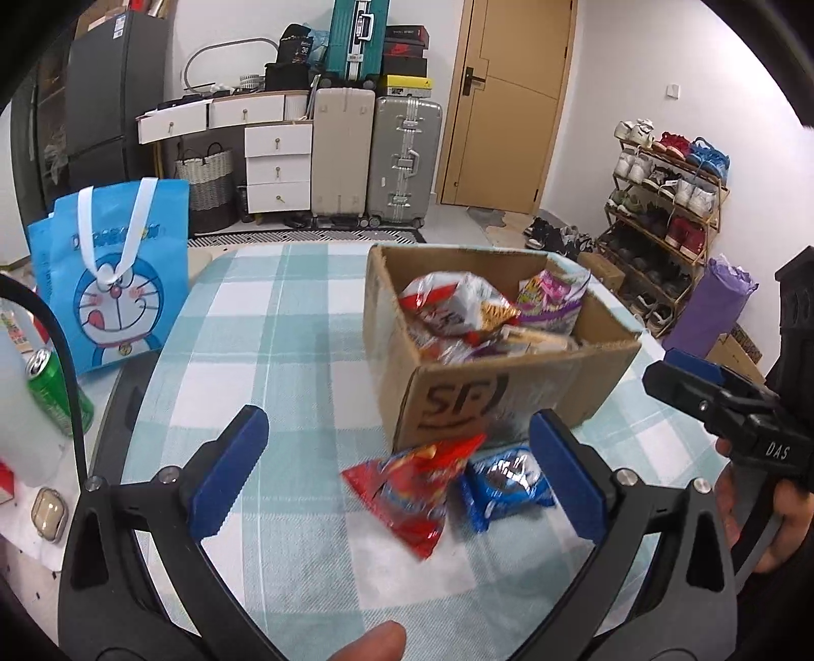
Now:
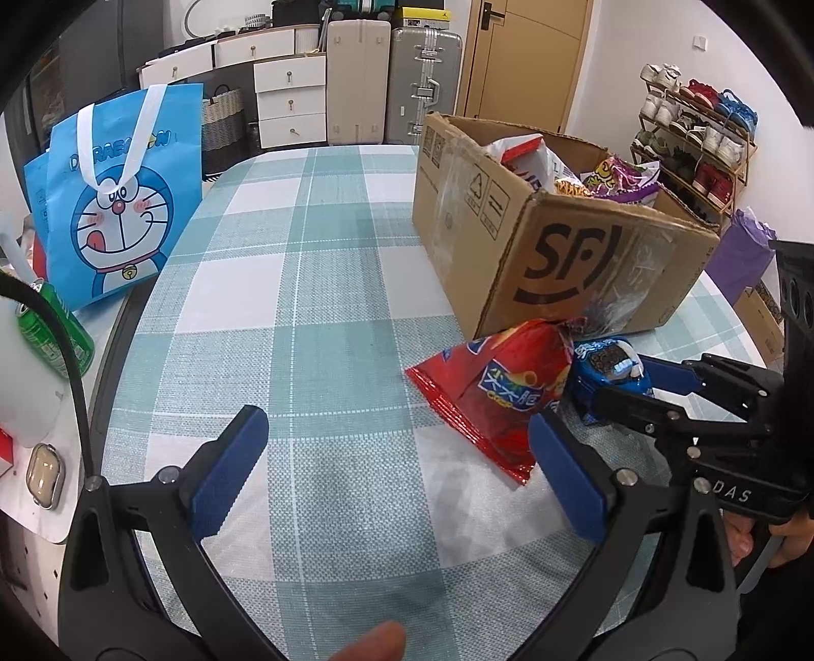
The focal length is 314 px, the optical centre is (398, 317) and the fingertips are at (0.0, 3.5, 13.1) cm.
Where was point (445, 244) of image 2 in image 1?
[378, 371]
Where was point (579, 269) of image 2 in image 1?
[471, 405]
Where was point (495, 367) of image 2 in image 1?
[390, 484]
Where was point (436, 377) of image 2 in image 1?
[362, 479]
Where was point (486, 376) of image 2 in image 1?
[385, 488]
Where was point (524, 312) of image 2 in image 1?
[430, 434]
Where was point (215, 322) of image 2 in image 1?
[201, 420]
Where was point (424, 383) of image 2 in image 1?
[353, 482]
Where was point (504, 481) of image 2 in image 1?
[411, 556]
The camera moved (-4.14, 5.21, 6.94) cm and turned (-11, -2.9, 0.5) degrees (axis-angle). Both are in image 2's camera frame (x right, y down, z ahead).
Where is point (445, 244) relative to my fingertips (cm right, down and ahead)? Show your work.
Same point in image 1: (378, 371)
Lens distortion: small
Without the rotation = (378, 371) rotated by (11, 2.9, -0.5) degrees = (394, 310)
Disparity in y = 310 - 244 = 66 px
Pixels from centre = 310 - 317 = -7 px
Depth = (focal length × move down - pixels from centre × move ahead) / disparity = (314 × 5.21 - (-7) × 6.94) / 66 = (1635.94 - (-48.58)) / 66 = 1684.52 / 66 = 25.5 cm
Right of the camera ≈ 3.9 cm
Down from the camera ≈ -6.1 cm
From the fingertips = (right, down, depth) - fingertips = (3.9, -6.1, 25.5) - (0.0, 3.5, 13.1) = (3.9, -9.6, 12.4) cm
Between the fingers? no
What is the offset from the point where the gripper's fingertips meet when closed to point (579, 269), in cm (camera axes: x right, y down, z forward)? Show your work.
Same point in image 1: (471, 405)
Lens distortion: too large to triangulate
Depth ≈ 16.6 cm
Right of the camera ≈ 11.0 cm
Down from the camera ≈ -3.0 cm
From the fingertips = (right, down, depth) - fingertips = (11.0, -3.0, 16.6) - (0.0, 3.5, 13.1) = (11.0, -6.5, 3.5) cm
Between the fingers? no
